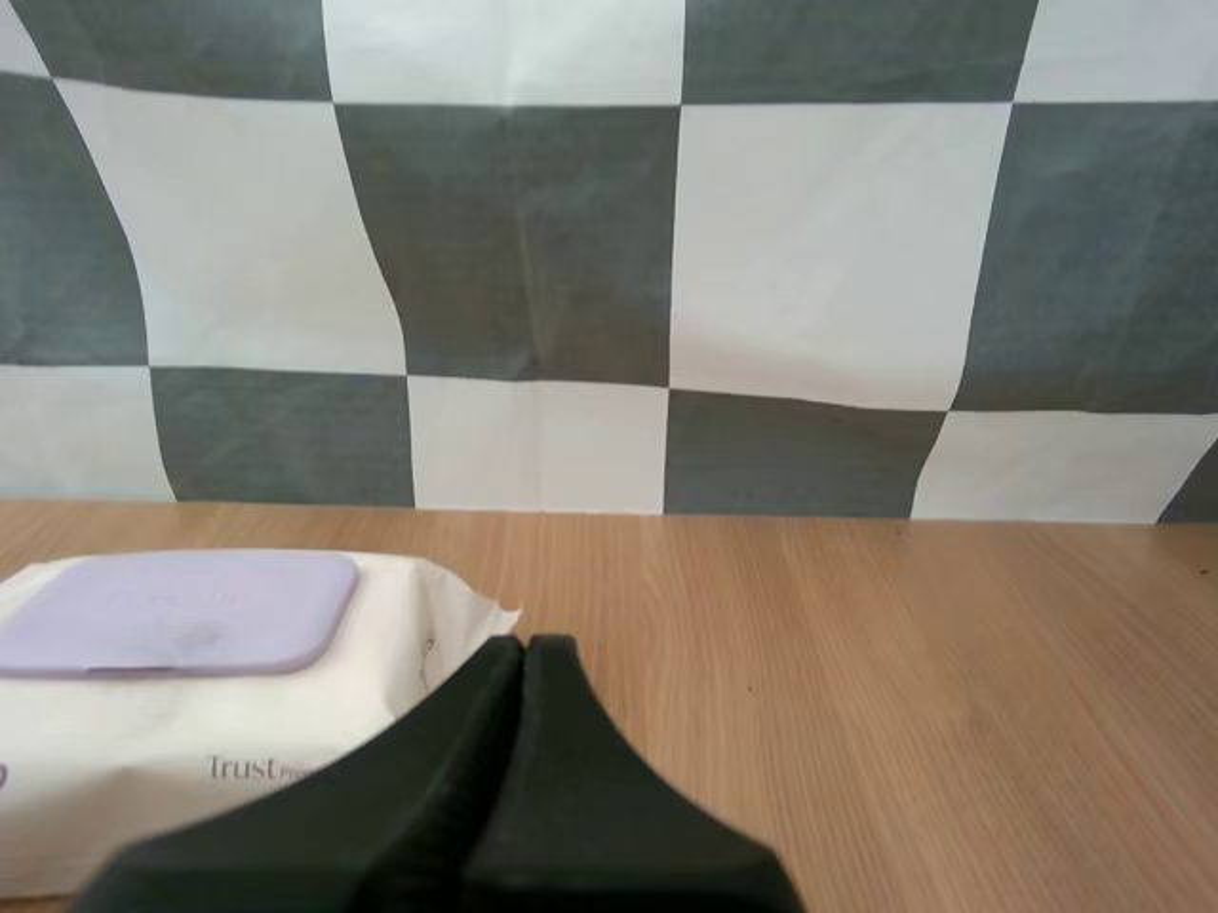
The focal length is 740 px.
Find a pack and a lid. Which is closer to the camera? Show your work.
Pack: pixel (212, 723), depth ~ 21.9 cm
Lid: pixel (181, 613), depth ~ 24.9 cm
Depths: 21.9 < 24.9
Closer to the camera: pack
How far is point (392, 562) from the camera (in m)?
0.300
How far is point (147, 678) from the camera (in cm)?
22.9
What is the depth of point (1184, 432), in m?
0.419
